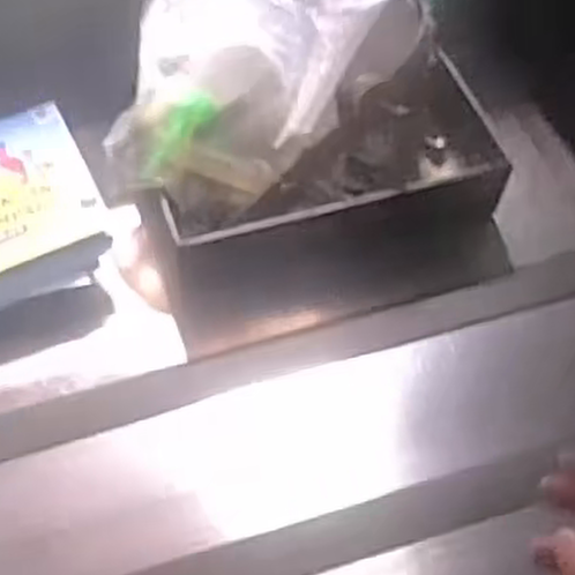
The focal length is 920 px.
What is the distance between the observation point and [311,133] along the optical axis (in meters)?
0.599

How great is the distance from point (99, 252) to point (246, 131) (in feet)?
0.403

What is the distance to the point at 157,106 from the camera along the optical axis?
1.938 ft

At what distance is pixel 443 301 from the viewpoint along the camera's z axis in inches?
25.03

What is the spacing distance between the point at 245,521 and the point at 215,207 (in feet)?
0.664

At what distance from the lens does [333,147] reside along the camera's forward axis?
1.984 feet

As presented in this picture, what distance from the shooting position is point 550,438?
0.601 meters

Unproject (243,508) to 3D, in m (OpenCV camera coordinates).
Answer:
(-0.027, 0.129, 0.540)

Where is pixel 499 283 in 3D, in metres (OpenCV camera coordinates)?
(0.142, -0.003, 0.652)

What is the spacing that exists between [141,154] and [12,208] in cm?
9.1

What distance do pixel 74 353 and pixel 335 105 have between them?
0.761ft

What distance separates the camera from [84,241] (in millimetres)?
578

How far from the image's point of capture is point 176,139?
59.5 centimetres

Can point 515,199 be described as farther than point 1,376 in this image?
Yes

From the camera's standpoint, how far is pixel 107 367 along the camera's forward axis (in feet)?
1.865

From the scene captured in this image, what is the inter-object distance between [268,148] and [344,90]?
6.3 centimetres

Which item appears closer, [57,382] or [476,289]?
[57,382]

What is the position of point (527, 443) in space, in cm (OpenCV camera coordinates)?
(14.7, 9.7, 59.9)

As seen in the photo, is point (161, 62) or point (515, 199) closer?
point (161, 62)

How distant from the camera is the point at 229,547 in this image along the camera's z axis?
1.744ft

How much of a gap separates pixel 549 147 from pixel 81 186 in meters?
0.340
